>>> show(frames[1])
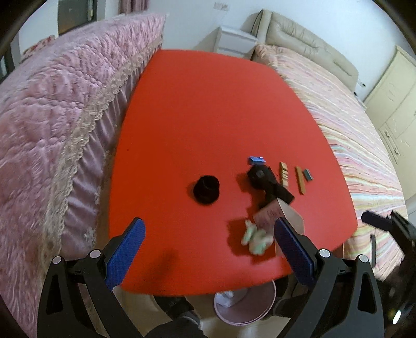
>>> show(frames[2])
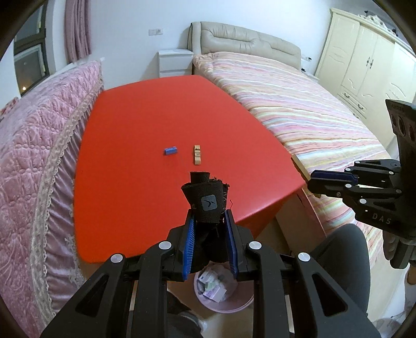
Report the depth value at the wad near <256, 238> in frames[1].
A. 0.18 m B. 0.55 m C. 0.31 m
A
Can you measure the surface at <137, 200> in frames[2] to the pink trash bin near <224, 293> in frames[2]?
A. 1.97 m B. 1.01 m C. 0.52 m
C
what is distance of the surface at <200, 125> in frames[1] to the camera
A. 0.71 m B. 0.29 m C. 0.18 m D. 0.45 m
B
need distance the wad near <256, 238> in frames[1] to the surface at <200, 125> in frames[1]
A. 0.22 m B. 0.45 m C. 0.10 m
A
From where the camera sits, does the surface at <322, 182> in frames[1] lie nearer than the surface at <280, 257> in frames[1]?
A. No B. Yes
A
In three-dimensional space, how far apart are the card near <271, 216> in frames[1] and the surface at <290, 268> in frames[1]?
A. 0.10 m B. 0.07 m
A
